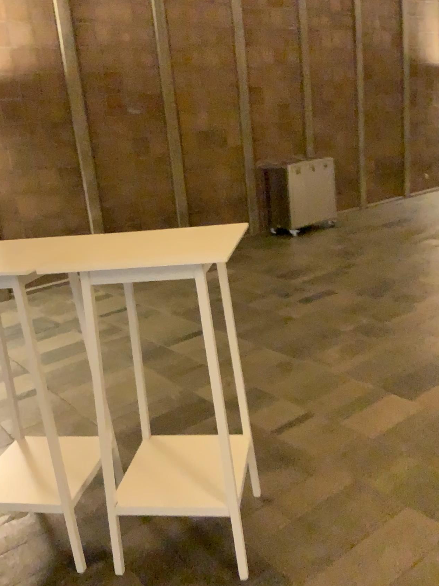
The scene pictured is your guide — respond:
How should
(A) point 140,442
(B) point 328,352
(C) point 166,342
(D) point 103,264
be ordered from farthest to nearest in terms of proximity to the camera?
(C) point 166,342, (B) point 328,352, (A) point 140,442, (D) point 103,264

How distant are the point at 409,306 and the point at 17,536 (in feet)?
11.0

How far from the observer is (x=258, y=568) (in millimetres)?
2042

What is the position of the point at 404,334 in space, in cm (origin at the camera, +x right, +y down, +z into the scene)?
(132, 30, 401)

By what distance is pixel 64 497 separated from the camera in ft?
6.72

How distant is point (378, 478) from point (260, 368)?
135cm

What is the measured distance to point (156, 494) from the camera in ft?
6.63

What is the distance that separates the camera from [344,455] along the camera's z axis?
2.66 m

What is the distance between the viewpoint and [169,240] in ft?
6.37

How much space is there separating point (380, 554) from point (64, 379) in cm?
236

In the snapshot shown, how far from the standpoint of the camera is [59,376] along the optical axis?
12.2 feet

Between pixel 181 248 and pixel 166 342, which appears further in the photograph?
pixel 166 342

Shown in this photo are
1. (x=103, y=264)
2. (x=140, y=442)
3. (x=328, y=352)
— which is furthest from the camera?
(x=328, y=352)

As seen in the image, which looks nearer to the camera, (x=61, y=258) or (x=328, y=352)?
(x=61, y=258)

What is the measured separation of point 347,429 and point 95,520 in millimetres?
1311

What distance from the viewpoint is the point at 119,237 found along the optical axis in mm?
2105

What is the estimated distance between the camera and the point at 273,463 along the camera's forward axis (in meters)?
2.65

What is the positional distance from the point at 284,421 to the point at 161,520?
0.91 m

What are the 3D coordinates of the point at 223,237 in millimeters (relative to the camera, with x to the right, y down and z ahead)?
(15, -188, 1901)

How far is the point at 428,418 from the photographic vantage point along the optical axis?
9.49 feet

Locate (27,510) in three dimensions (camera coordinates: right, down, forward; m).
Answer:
(-0.75, 0.85, 2.20)

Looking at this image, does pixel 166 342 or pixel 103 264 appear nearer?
pixel 103 264

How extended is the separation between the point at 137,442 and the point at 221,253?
1.41 meters
